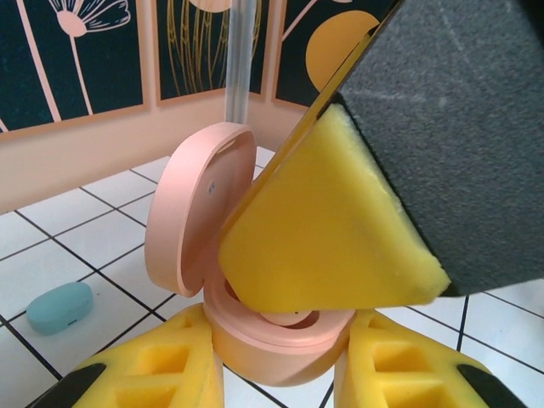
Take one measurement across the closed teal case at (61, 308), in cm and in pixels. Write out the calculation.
Real size ≈ 4.3 cm
Opposite edges: (52, 290), (70, 326)
Size in pixels = √((70 − 52)² + (326 − 290)²) = 40 px
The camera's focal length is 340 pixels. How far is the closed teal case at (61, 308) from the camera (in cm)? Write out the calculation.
Depth = focal length × real size ÷ size in pixels = 340 × 4.3 ÷ 40 = 36.5 cm
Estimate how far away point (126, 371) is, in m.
0.06
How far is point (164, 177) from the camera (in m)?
0.07
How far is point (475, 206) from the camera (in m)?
0.05
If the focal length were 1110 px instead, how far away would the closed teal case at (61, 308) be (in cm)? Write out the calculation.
Depth = focal length × real size ÷ size in pixels = 1110 × 4.3 ÷ 40 = 119.3 cm
